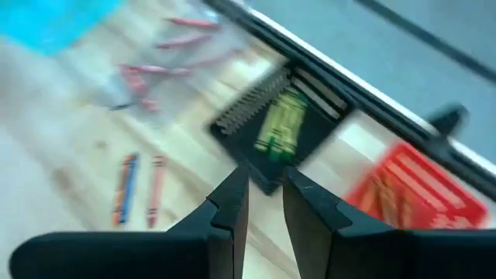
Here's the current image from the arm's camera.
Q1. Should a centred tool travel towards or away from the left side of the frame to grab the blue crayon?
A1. towards

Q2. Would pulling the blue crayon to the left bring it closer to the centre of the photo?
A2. no

